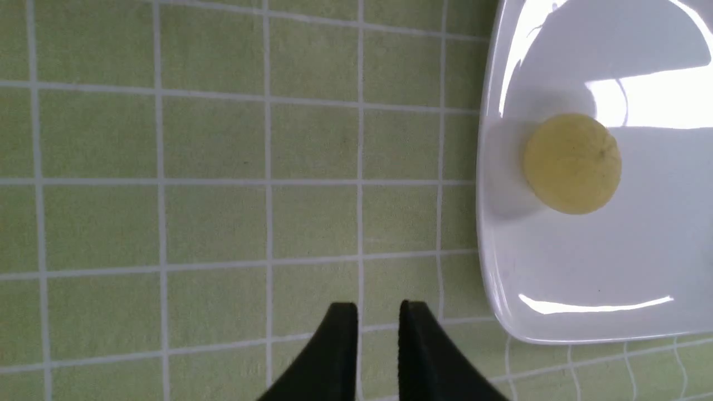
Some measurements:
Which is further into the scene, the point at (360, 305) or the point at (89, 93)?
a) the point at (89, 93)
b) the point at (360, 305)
b
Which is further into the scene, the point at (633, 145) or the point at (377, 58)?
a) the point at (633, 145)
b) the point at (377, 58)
a
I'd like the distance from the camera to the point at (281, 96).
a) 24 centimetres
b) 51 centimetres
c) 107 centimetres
a
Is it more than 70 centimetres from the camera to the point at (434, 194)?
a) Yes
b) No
b
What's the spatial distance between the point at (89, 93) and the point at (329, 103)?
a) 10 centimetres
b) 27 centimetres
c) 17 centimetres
a
